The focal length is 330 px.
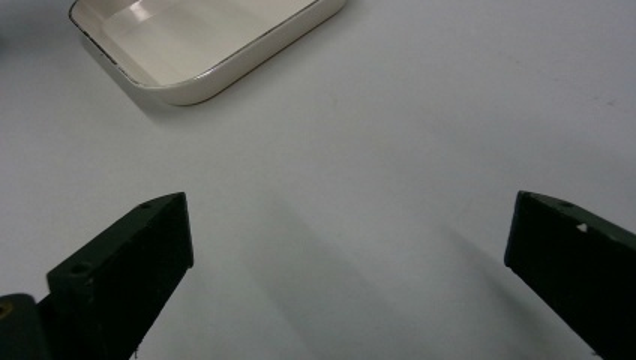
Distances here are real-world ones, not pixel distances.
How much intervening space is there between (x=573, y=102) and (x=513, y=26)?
5.9 centimetres

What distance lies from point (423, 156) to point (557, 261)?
0.226 ft

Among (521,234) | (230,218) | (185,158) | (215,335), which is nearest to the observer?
(521,234)

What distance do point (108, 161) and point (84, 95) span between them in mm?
63

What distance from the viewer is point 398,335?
0.100 meters

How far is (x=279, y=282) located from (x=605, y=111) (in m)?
0.150

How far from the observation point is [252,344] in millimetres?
103

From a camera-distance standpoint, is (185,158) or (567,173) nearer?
(567,173)

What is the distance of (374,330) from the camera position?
101mm

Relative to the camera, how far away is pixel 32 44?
0.234m

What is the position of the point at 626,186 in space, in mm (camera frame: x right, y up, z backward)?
(111, -3, -116)

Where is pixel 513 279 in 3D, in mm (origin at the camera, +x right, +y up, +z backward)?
(63, -32, -104)

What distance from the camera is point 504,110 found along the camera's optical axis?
5.62 inches

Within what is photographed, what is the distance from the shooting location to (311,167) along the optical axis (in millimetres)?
139

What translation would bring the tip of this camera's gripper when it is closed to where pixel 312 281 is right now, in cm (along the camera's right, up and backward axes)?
(-1.0, -2.8, 0.0)

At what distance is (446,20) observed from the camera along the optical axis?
0.183m

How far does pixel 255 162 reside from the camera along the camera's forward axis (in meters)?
0.145

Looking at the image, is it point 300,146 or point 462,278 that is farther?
point 300,146

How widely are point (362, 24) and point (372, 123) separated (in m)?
0.079

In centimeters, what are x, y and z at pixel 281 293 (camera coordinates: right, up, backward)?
(-1.2, -3.9, -11.1)

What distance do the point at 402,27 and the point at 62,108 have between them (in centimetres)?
20.1

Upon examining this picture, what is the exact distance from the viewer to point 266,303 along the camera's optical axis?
0.110 meters

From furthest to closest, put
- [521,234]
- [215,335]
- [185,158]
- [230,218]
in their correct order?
[185,158]
[230,218]
[215,335]
[521,234]

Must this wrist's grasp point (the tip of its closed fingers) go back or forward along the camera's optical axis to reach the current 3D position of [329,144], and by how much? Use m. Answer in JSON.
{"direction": "forward", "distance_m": 0.032}

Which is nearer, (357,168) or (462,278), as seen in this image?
(462,278)

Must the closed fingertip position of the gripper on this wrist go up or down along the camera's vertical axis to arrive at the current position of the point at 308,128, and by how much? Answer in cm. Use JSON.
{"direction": "up", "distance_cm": 3.0}

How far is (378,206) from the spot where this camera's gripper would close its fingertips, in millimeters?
20
